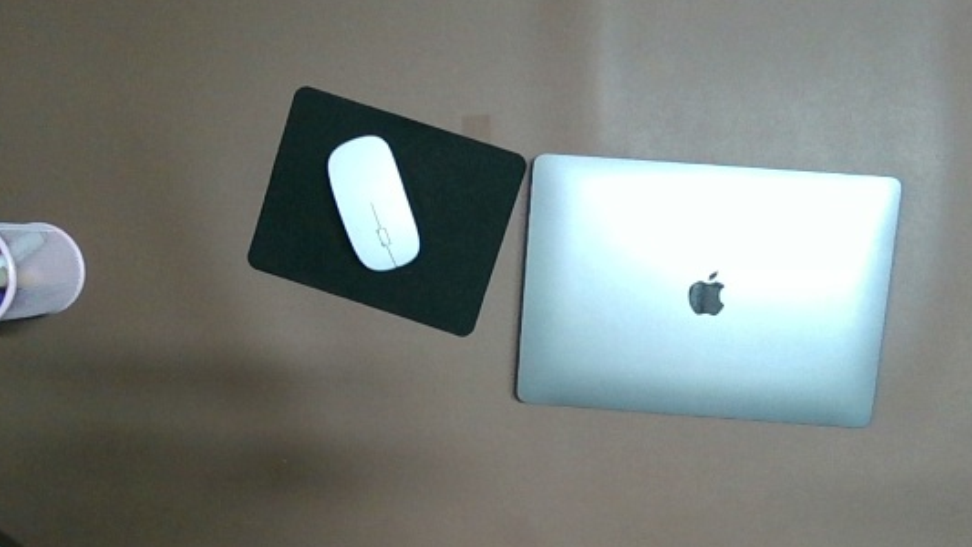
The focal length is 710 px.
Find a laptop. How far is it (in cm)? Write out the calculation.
Position in the image: (692, 288)
Edges: (526, 277), (884, 303)
Size in pixels = √((884 - 526)² + (303 - 277)²) = 359 px
Real size ≈ 29.9 cm
Depth = focal length · real size / size in pixels = 710 · 29.9 / 359 = 59.1 cm
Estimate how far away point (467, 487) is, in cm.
63.1
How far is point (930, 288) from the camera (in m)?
0.588
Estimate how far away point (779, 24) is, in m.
0.573
